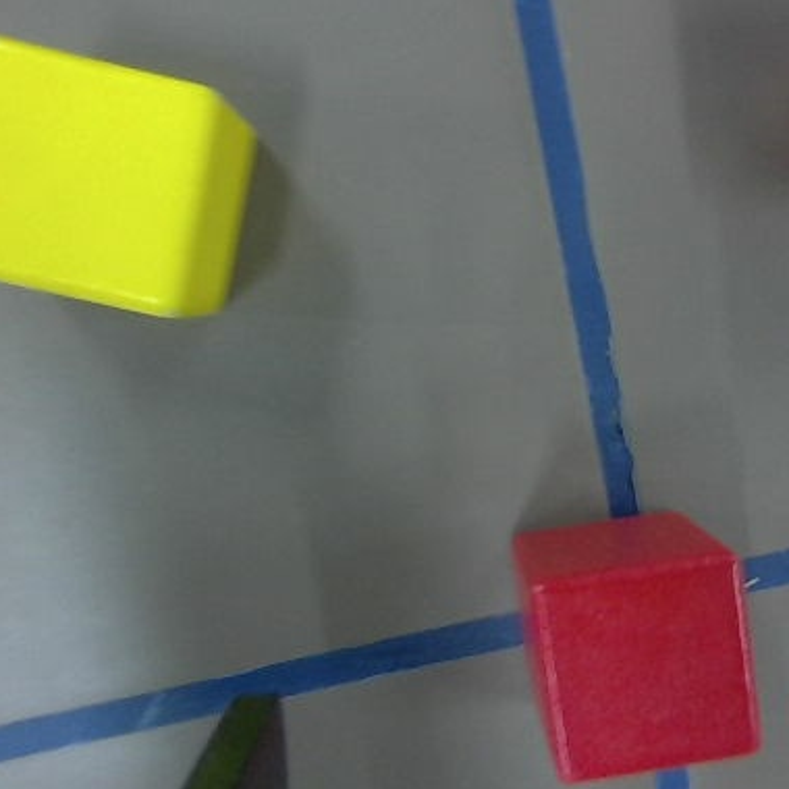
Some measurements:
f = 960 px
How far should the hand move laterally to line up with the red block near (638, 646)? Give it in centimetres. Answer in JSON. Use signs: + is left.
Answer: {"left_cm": -2.2}
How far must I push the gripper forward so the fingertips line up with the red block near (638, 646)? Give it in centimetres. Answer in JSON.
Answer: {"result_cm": 6.7}
